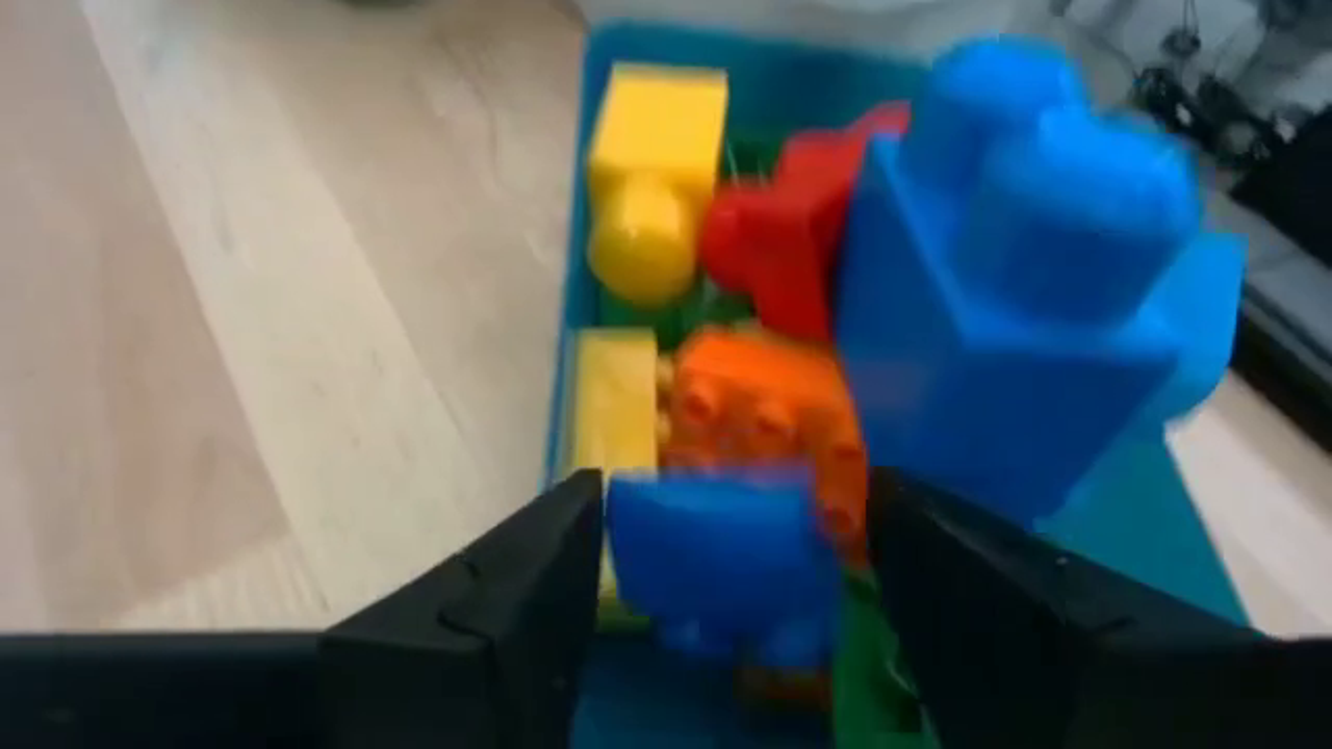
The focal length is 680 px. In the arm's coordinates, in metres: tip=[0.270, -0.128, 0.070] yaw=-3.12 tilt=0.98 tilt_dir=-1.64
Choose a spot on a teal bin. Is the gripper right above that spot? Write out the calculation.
Teal bin: pixel (658, 700)
Spot straight below the gripper: (734, 493)
Error right in the picture ≈ -0.003 m
Error up in the picture ≈ -0.021 m
Picture right, in the arm's axes = (cos(yaw), sin(yaw)) = (cos(-3.12), sin(-3.12)) = (-1.000, -0.022)
Picture up, in the arm's axes = (-sin(yaw), cos(yaw)) = (0.022, -1.000)
Move = error right × picture right + error up × picture up = -0.003 × (-1.000, -0.022) + (-0.021) × (0.022, -1.000) = (0.003, 0.021) m
New position = tip + move = (0.270, -0.128) + (0.003, 0.021) = (0.273, -0.107) m
Length of the move = √(0.003² + 0.021²) = 0.021 m
Lined up (within 0.02 m)? 0.021 ≥ 0.02, so no
